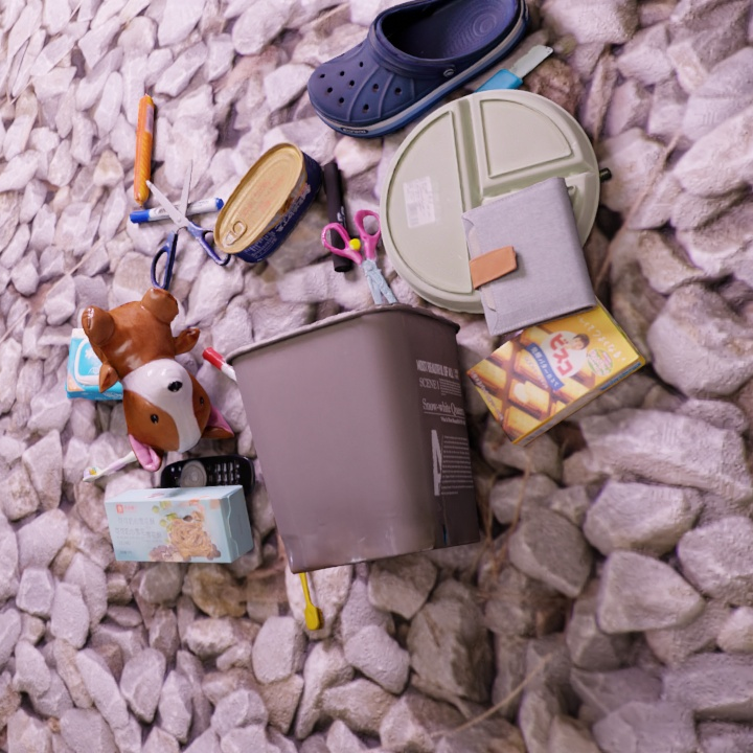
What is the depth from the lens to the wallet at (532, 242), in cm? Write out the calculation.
Opposite edges: (508, 193), (547, 321)
True size across the view ≈ 12.5 cm
Size in pixels = √((547 - 508)² + (321 - 193)²) = 134 px
Focal length ≈ 960 px
Depth = focal length · true size / size in pixels = 960 · 12.5 / 134 = 89.6 cm
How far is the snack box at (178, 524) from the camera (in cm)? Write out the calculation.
Opposite edges: (108, 529), (250, 523)
True size across the view ≈ 16.1 cm
Size in pixels = √((250 - 108)² + (529 - 523)²) = 142 px
Depth = focal length · true size / size in pixels = 960 · 16.1 / 142 = 108.8 cm
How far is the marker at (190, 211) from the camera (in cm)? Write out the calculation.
Opposite edges: (129, 219), (224, 203)
True size across the view ≈ 12.3 cm
Size in pixels = √((224 - 129)² + (219 - 203)²) = 96 px
Depth = focal length · true size / size in pixels = 960 · 12.3 / 96 = 123.0 cm
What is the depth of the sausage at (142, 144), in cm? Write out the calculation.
Opposite edges: (147, 95), (141, 206)
True size across the view ≈ 14.9 cm
Size in pixels = √((147 - 141)² + (206 - 95)²) = 111 px
Depth = focal length · true size / size in pixels = 960 · 14.9 / 111 = 128.9 cm
